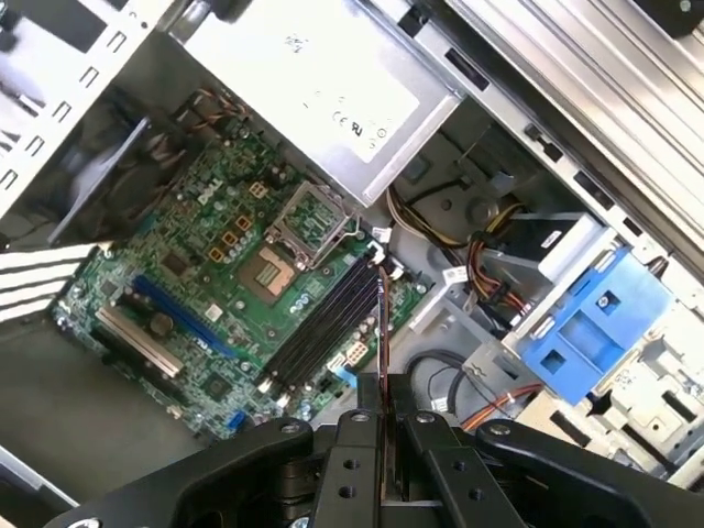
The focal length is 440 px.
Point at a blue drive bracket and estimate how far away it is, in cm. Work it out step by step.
Location: (607, 310)
Endpoints: (542, 379), (646, 269)
Span in pixels = sqrt((646 - 542)^2 + (379 - 269)^2) = 151 px
Actual span: about 8.1 cm
Distance from the camera = focal length * actual span / span in pixels = 440 * 8.1 / 151 = 23.6 cm
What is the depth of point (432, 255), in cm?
39.4
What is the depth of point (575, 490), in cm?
8.8
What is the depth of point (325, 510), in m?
0.075
